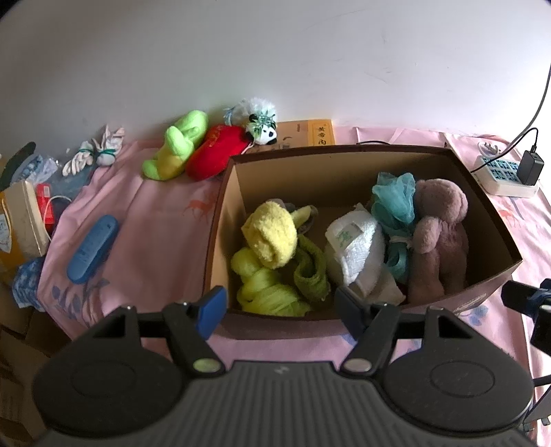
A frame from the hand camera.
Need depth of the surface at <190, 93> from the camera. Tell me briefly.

The camera is 0.517 m from the surface at <190, 93>.

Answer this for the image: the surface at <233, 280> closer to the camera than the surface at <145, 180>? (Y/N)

Y.

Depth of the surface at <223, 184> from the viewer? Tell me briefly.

I'd say 0.290 m.

